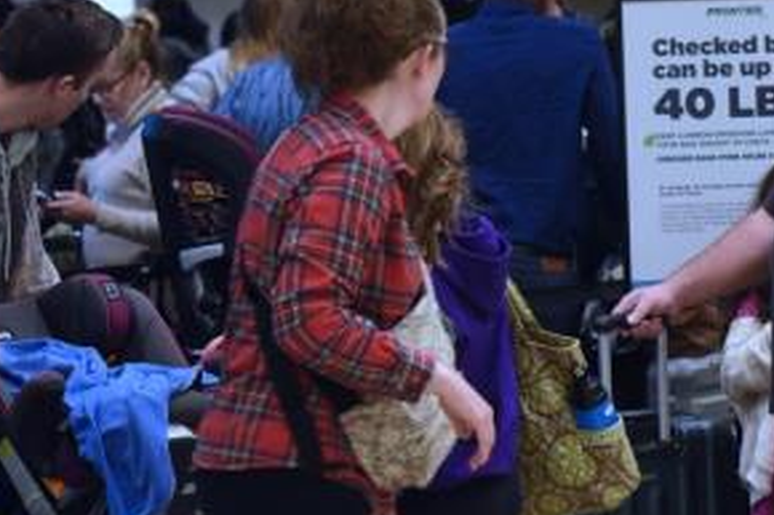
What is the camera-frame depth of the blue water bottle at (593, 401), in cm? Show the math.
Edges: (590, 371), (590, 431)
Physical span across the view ≈ 11.0 cm
Apparent span = 431 - 371 = 60 px
Focal length ≈ 4290 px
Depth = focal length × physical span / apparent span = 4290 × 11.0 / 60 = 786.5 cm
